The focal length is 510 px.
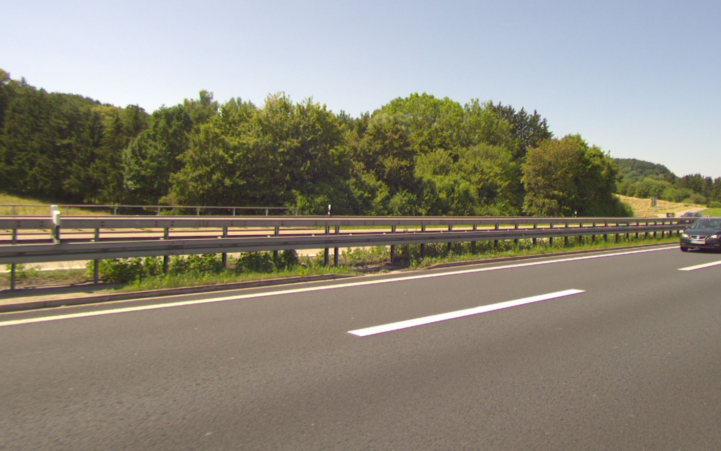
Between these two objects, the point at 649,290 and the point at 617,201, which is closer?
the point at 649,290

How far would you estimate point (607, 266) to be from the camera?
1446cm

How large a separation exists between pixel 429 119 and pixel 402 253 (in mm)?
63331

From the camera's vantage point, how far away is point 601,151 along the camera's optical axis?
5848 centimetres

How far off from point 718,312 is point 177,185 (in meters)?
31.3

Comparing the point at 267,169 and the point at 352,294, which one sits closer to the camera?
the point at 352,294

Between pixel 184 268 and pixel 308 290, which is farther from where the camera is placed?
pixel 184 268

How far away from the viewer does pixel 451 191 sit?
142 ft

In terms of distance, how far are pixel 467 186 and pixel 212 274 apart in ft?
120

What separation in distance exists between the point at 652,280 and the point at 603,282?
1409mm

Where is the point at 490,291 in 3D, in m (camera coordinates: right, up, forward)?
(2.53, -1.23, 9.91)

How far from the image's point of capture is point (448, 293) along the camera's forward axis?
9604 mm

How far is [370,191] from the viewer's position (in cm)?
3858

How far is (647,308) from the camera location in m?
8.09

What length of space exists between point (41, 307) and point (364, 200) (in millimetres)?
29970

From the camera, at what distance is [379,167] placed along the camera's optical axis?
39890mm

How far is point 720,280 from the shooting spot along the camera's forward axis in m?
11.5

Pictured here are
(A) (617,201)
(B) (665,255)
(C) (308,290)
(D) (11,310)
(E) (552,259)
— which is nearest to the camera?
(D) (11,310)

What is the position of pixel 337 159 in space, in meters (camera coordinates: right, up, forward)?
(-1.66, 4.73, 37.52)

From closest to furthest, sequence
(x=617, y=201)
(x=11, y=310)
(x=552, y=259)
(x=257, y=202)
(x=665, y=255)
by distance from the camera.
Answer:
(x=11, y=310)
(x=552, y=259)
(x=665, y=255)
(x=257, y=202)
(x=617, y=201)

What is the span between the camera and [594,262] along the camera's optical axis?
1597cm

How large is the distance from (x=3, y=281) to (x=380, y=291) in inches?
274

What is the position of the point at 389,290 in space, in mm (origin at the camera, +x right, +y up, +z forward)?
(588, -1241, 10115)
